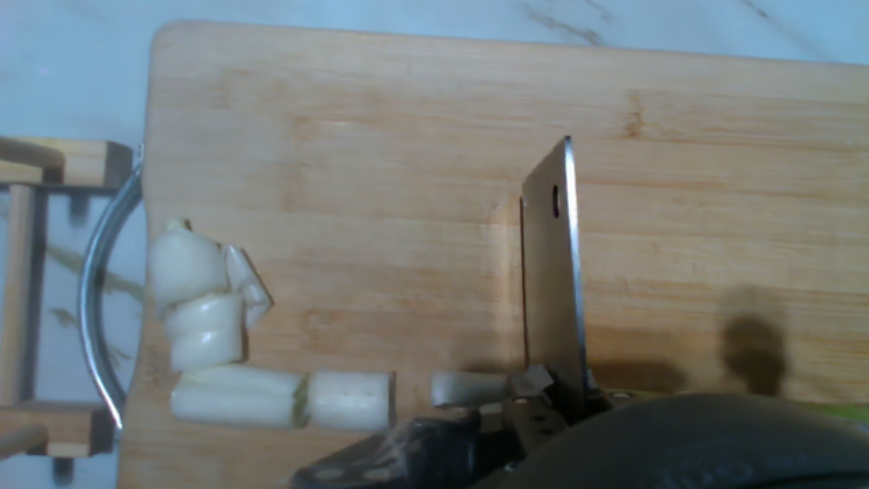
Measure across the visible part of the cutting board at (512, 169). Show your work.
Real span: about 13.8 cm
Endpoints: (500, 370), (521, 44)
Span in pixels = sqrt((521 - 500)^2 + (370 - 44)^2) = 327 px
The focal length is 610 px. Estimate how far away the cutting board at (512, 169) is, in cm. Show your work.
Distance from the camera = focal length * real span / span in pixels = 610 * 13.8 / 327 = 25.7 cm
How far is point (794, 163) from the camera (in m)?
0.262
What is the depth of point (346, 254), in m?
0.258
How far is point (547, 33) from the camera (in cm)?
28.0
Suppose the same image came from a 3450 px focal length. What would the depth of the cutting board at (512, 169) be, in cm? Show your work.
Distance from the camera = focal length * real span / span in pixels = 3450 * 13.8 / 327 = 145.6 cm
